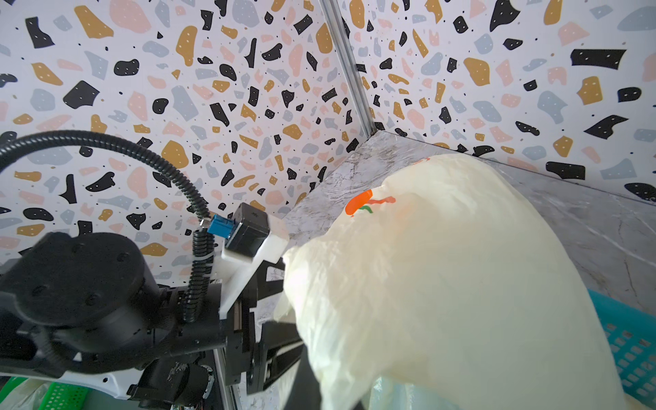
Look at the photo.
camera depth of the point at (523,188) (centimeters): 45
more distant: the point at (115,229) or the point at (239,213): point at (115,229)
the point at (207,43) minus the point at (235,388) depth (centimeters): 8
3D dist the point at (207,43) to the point at (402,41) (centimeters): 45
more distant: the point at (191,317) or the point at (402,41): point at (402,41)
